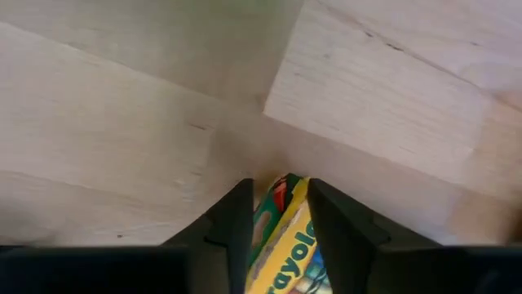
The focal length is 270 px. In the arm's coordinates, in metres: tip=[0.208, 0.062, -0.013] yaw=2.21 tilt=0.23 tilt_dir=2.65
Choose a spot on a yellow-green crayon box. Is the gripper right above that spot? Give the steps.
Yellow-green crayon box: pixel (285, 224)
Where the gripper would land: (285, 190)
Offset right in the image ≈ -0.002 m
Offset up in the image ≈ -0.011 m
Image right, in the arm's axes = (cos(yaw), sin(yaw)) = (cos(2.21), sin(2.21)) = (-0.597, 0.803)
Image up, in the arm's axes = (-sin(yaw), cos(yaw)) = (-0.803, -0.597)
Move = offset right × image right + offset up × image up = -0.002 × (-0.597, 0.803) + (-0.011) × (-0.803, -0.597) = (0.010, 0.005) m
Goal = tip + move = (0.208, 0.062) + (0.010, 0.005) = (0.218, 0.067) m
Length of the move = √(0.010² + 0.005²) = 0.011 m
Lined up (within 0.02 m)? 0.011 < 0.02, so yes
